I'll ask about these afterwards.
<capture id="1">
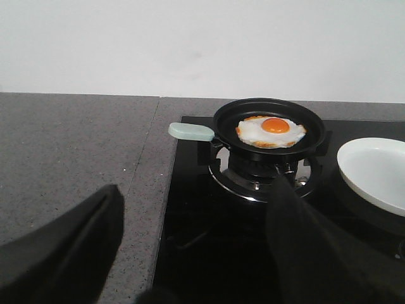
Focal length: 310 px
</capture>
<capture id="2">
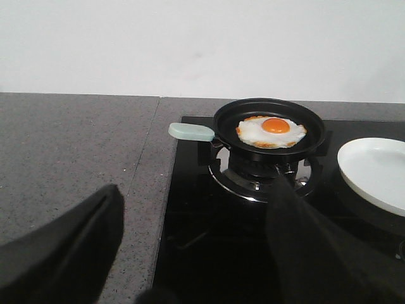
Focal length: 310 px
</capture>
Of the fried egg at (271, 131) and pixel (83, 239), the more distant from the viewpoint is the fried egg at (271, 131).
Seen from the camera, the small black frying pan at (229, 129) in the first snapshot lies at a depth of 0.489 meters.
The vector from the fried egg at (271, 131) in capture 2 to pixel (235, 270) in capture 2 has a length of 0.209 meters.
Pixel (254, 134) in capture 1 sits 0.466 meters from the camera.
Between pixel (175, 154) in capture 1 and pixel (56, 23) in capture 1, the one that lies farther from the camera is pixel (56, 23) in capture 1.
